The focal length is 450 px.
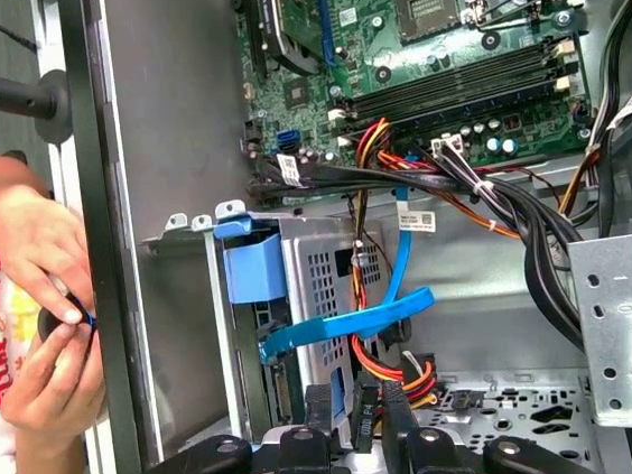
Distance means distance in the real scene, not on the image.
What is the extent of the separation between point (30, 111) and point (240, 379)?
1.417 feet

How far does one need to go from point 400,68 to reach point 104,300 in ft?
0.790

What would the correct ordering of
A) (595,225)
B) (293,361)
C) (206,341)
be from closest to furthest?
(293,361) → (595,225) → (206,341)

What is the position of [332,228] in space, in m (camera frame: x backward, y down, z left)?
(-0.261, -0.005, -0.010)

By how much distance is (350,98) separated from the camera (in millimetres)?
324

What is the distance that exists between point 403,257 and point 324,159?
106mm

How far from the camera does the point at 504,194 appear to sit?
227mm

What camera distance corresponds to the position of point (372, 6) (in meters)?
0.319

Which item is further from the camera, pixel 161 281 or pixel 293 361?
pixel 161 281

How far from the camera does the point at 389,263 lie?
0.317m

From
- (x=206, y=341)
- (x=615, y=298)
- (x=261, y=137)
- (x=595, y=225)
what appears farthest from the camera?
(x=261, y=137)

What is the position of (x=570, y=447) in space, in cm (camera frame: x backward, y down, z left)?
(-21.0, 10.1, -12.3)

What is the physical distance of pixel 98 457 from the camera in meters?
0.502

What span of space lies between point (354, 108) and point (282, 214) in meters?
0.131

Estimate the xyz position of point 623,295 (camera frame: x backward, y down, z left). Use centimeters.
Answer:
(-13.7, 1.8, -9.7)

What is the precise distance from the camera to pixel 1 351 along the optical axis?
0.631m

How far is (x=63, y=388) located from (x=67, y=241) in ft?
0.469

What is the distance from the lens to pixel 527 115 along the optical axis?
274mm

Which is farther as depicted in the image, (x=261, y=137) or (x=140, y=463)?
(x=261, y=137)

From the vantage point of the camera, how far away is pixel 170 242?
258mm

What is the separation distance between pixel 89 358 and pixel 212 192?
25.0 centimetres

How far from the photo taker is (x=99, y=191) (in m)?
0.226

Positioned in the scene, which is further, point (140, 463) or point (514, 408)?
point (514, 408)
